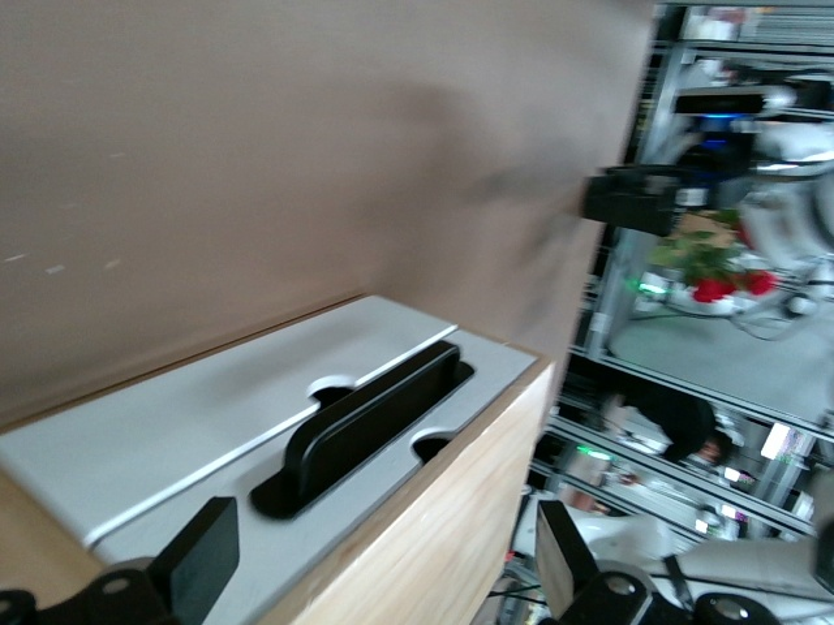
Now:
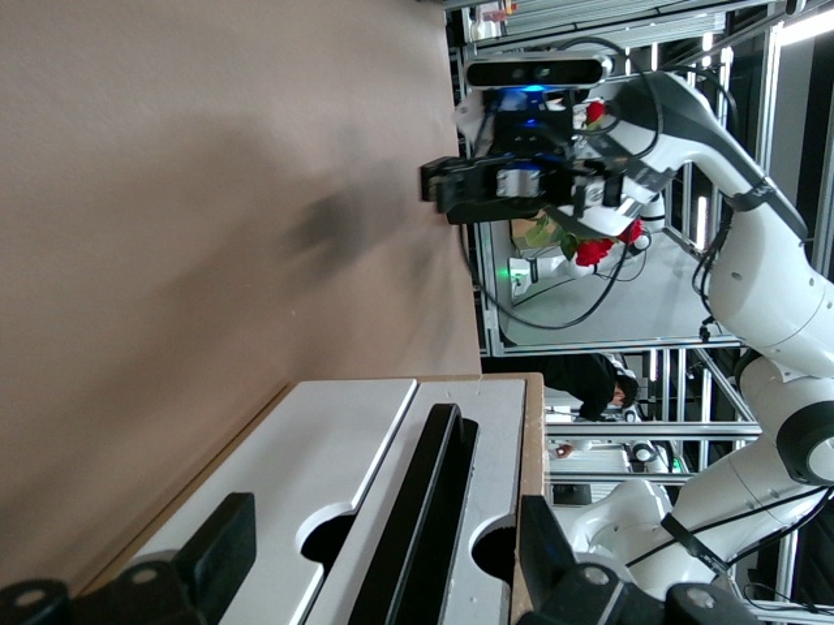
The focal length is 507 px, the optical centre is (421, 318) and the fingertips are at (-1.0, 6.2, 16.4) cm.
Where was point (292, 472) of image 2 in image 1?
[330, 349]
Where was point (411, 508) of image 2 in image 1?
[374, 390]
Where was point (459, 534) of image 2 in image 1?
[411, 427]
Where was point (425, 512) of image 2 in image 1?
[384, 397]
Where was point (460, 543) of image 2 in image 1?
[409, 432]
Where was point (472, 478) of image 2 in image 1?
[445, 401]
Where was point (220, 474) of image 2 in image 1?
[276, 335]
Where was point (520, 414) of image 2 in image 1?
[513, 378]
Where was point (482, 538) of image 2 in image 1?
[428, 438]
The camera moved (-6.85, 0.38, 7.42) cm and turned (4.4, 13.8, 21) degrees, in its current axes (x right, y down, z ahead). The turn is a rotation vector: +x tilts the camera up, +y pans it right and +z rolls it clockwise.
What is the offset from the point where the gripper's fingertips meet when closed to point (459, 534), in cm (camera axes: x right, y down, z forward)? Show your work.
Match in image 1: (411, 427)
Lens distortion: small
Corrected for the turn = (411, 427) rotated by (-4.4, -13.8, -21) degrees = (337, 490)
Shift in x = 337 - 459 = -122 px
Pixels from centre = 337 - 421 = -84 px
Depth = (focal length · move right - pixels from centre · move ahead) / shift = (507 · (-6.85) - (-84) · 7.42) / (-122) = (-3472.95 - (-623.28)) / (-122) = -2849.67 / (-122) = 23.4 cm
Right of the camera = (x - centre x) · depth / focal length = (459 - 421) · 23.4 / 507 = 1.8 cm
Down from the camera = (y - centre y) · depth / focal length = (534 - 318) · 23.4 / 507 = 10.0 cm
Offset = (right, down, depth) - fingertips = (1.8, 10.0, 23.4) - (-1.0, 6.2, 16.4) = (2.8, 3.8, 7.0) cm
Would the fingertips close on that exact spot? no
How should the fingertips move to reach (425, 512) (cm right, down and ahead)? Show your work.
Match in image 1: (384, 397)
Lens distortion: small
Corrected for the turn = (384, 397) rotated by (-4.4, -13.8, -21) degrees = (298, 472)
Shift in x = 298 - 425 = -127 px
Pixels from centre = 298 - 421 = -123 px
Depth = (focal length · move right - pixels from centre · move ahead) / shift = (507 · (-6.85) - (-123) · 7.42) / (-127) = (-3472.95 - (-912.66)) / (-127) = -2560.29 / (-127) = 20.2 cm
Right of the camera = (x - centre x) · depth / focal length = (425 - 421) · 20.2 / 507 = 0.2 cm
Down from the camera = (y - centre y) · depth / focal length = (512 - 318) · 20.2 / 507 = 7.7 cm
Offset = (right, down, depth) - fingertips = (0.2, 7.7, 20.2) - (-1.0, 6.2, 16.4) = (1.2, 1.5, 3.8) cm
Would the fingertips close on that exact spot? no
